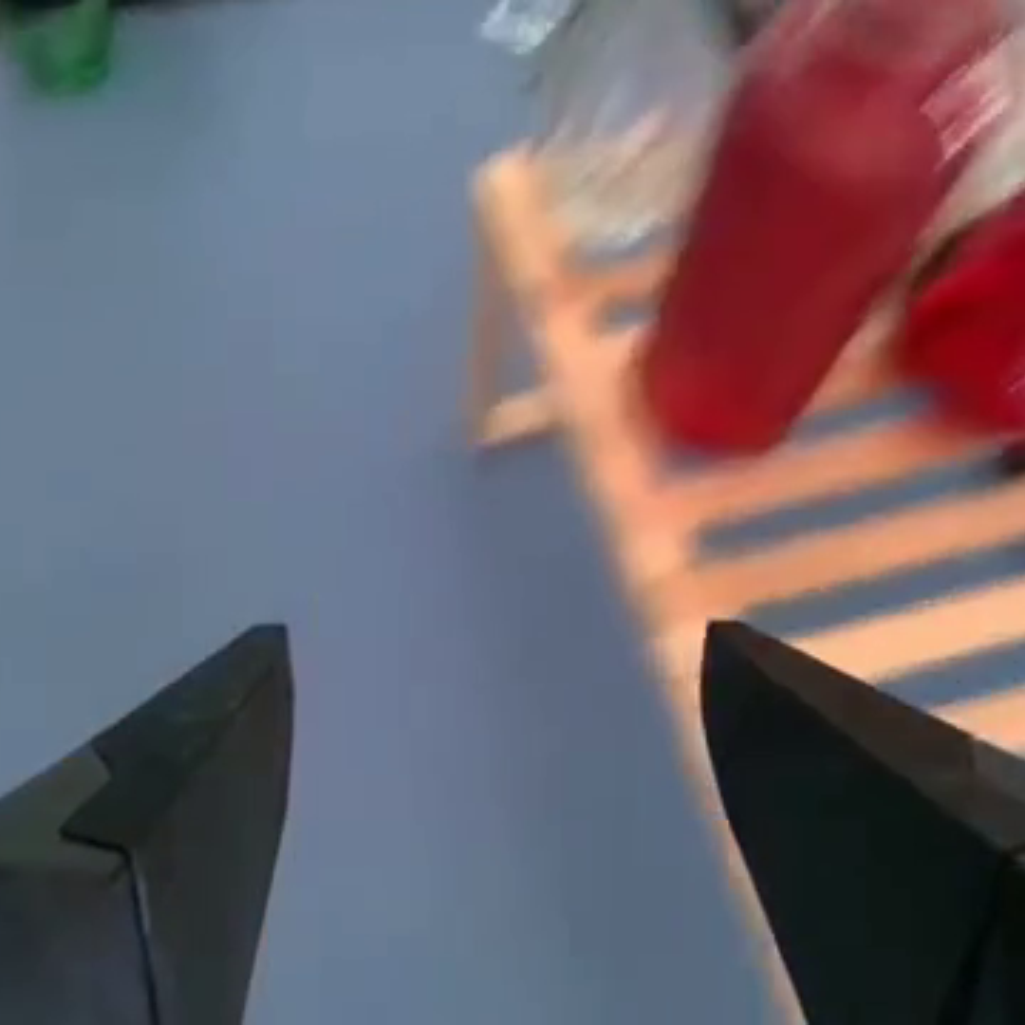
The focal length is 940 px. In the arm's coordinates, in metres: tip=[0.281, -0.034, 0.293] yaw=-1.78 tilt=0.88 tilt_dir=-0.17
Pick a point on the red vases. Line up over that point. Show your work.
Red vases: pixel (795, 260)
Where the gripper would land: (461, 932)
Error right in the picture ~ 0.070 m
Error up in the picture ~ 0.108 m
Picture right, in the arm's axes = (cos(yaw), sin(yaw)) = (cos(-1.78), sin(-1.78)) = (-0.208, -0.978)
Picture up, in the arm's axes = (-sin(yaw), cos(yaw)) = (0.978, -0.208)
Move = error right * picture right + error up * picture up = 0.070 * (-0.208, -0.978) + 0.108 * (0.978, -0.208) = (0.091, -0.091) m
Goal = tip + move = (0.281, -0.034) + (0.091, -0.091) = (0.372, -0.125) m
Distance to move = sqrt(0.091**2 + (-0.091)**2) = 0.129 m
Already lined up (within 0.02 m)? 0.129 >= 0.02, so no
